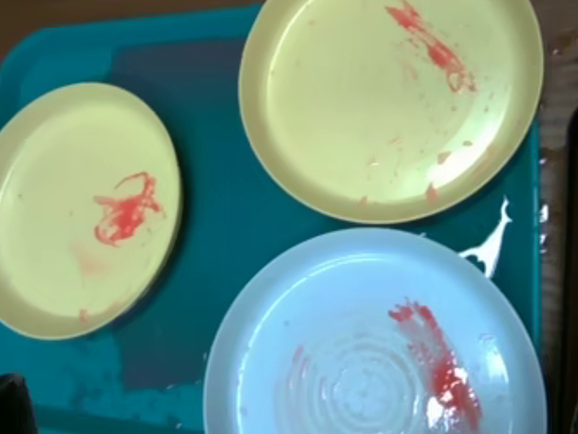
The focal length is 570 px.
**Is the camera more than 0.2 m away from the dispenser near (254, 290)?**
I can't see the dispenser here.

**how far away is the spot at (223, 243) from the camera in this shot
Report lengths in m. Tell me briefly.**
Depth: 0.382 m.

**What's the z-distance of the spot at (197, 342) from the camera in m? Tell me briefly.**
Roughly 0.374 m from the viewpoint.

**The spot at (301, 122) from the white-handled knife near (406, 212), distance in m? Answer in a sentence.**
The camera can't see the white-handled knife from here.

**Locate the white-bluish plate with one point.**
(375, 375)

